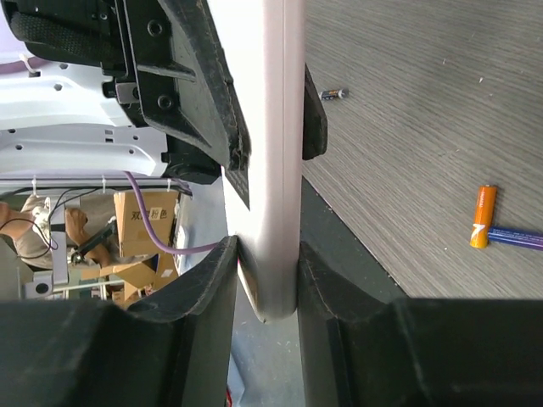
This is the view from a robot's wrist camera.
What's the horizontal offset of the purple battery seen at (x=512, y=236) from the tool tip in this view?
right by 0.153 m
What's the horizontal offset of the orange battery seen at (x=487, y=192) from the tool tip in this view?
right by 0.145 m
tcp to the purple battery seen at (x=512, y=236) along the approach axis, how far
0.035 m
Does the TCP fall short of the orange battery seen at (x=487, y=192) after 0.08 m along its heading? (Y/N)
N
